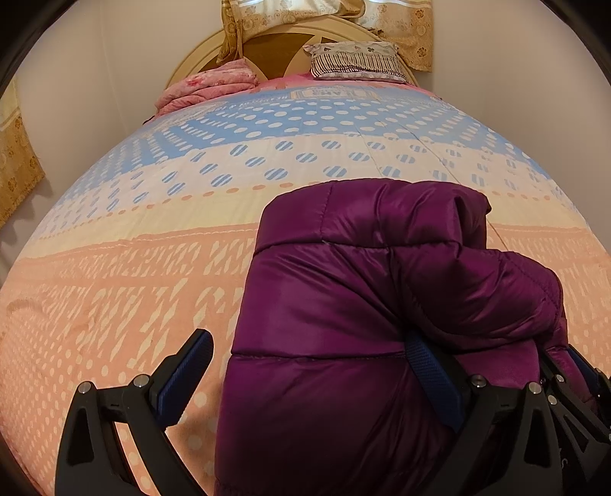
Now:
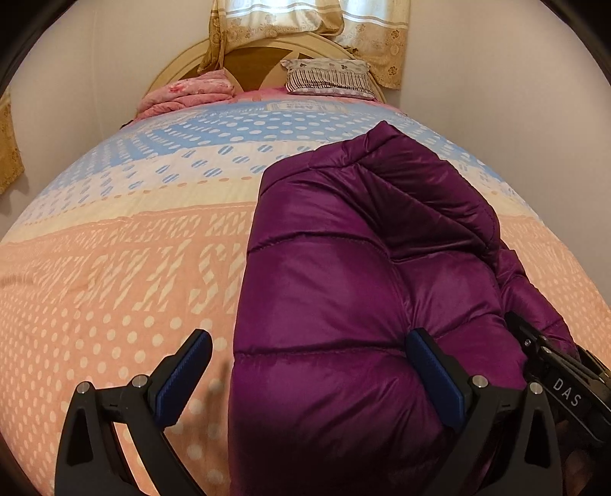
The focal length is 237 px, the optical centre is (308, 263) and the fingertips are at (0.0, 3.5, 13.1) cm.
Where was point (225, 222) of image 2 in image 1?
[227, 254]
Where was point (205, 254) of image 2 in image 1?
[201, 302]
